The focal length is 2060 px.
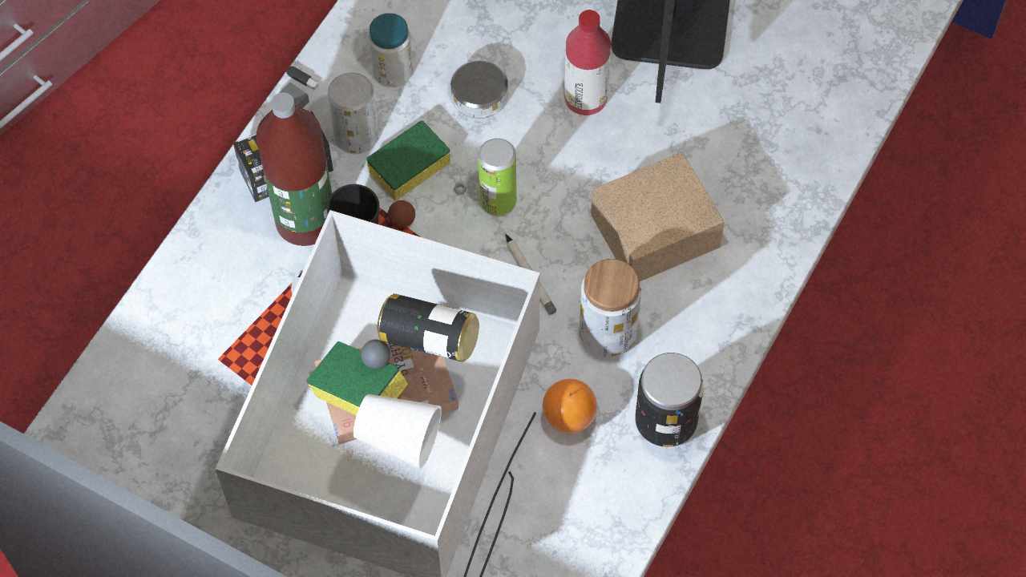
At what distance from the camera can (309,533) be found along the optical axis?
270.6cm

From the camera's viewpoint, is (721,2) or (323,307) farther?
(721,2)

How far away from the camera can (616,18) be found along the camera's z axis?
3122mm

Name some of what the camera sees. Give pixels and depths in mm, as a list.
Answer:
- bottle (294,170): 2768 mm
- ball (375,354): 2721 mm

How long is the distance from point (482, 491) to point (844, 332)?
102.5cm

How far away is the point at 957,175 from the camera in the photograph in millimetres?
3716

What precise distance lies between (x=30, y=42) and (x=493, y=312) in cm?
123.0

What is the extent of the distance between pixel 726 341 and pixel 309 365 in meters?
0.583

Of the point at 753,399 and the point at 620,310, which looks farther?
the point at 753,399

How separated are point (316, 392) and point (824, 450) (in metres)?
1.053

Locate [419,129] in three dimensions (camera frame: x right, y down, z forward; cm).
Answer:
(-13.6, -23.2, 300.2)

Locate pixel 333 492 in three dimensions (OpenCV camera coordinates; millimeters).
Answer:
(-242, 275, 2772)

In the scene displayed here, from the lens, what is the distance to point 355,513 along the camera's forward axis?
2579 millimetres

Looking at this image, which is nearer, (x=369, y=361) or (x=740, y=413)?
(x=369, y=361)

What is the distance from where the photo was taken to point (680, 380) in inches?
106.46

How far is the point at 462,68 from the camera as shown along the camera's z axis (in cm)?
305.2

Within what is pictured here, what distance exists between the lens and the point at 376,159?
9.773 ft

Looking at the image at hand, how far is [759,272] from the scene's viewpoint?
292.8 cm
